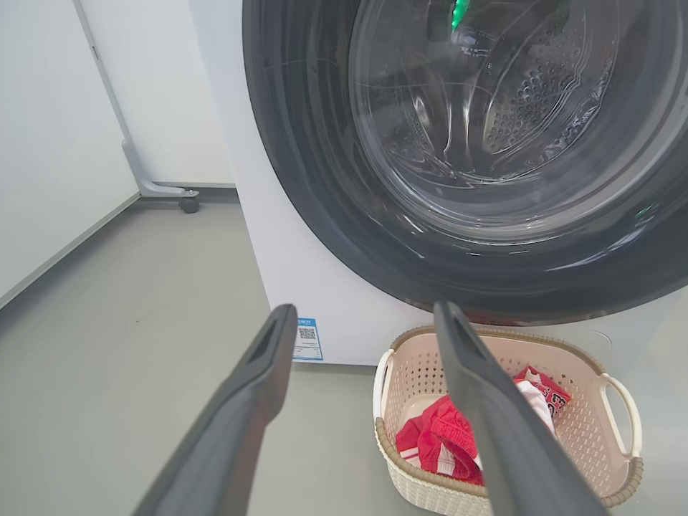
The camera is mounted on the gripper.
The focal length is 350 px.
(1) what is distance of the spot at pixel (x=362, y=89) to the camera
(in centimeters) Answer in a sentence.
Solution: From the lens, the spot at pixel (x=362, y=89) is about 37.9 cm away.
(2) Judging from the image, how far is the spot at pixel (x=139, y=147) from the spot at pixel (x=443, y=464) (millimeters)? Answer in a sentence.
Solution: The real-world distance between the spot at pixel (x=139, y=147) and the spot at pixel (x=443, y=464) is approximately 1191 mm.
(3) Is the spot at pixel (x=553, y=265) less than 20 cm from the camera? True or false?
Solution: false
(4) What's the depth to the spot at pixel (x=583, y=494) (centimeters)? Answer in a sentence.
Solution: The z-distance from the camera to the spot at pixel (x=583, y=494) is 4.9 cm.
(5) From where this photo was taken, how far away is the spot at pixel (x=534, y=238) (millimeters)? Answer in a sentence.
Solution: The depth of the spot at pixel (x=534, y=238) is 384 mm.
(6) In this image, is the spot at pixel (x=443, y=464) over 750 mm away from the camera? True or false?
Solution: false
